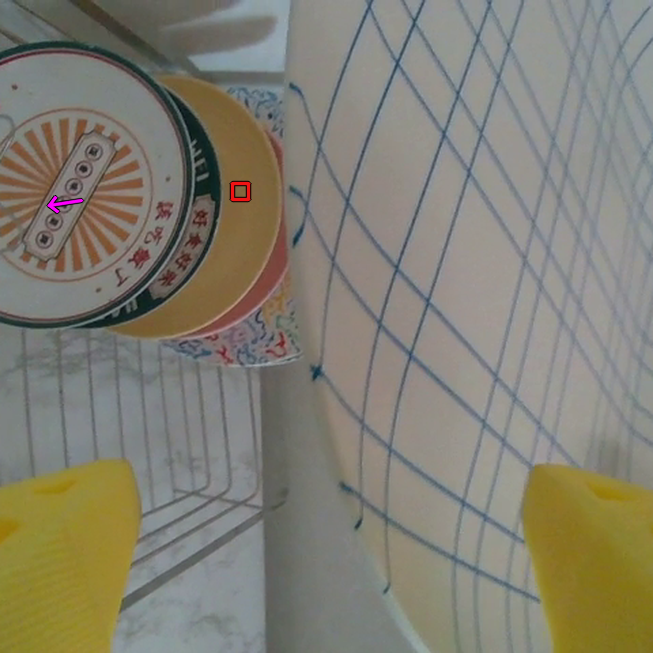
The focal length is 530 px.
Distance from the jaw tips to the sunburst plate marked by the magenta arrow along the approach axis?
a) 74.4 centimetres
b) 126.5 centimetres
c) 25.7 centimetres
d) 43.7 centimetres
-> c
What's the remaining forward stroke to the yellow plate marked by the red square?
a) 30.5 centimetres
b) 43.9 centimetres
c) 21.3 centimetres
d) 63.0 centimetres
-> a
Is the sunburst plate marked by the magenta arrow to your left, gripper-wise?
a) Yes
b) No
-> a
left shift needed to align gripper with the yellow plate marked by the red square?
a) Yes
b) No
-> a
